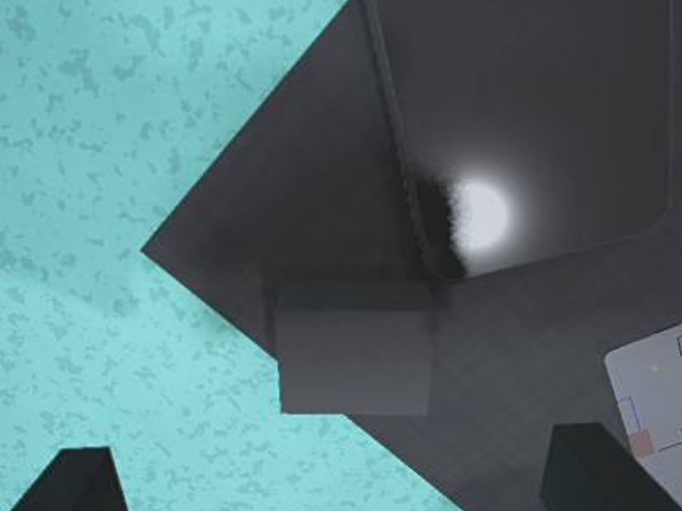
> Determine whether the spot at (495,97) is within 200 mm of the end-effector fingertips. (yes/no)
yes
